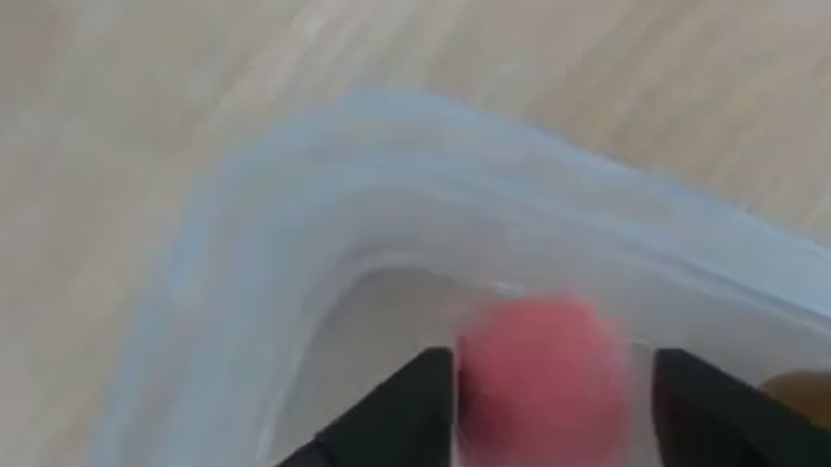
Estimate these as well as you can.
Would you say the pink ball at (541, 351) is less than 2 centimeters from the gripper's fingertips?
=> yes
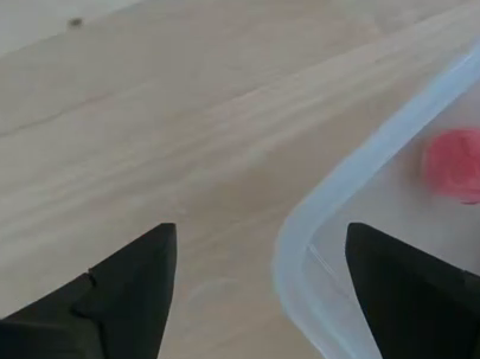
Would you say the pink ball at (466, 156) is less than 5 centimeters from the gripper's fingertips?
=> no
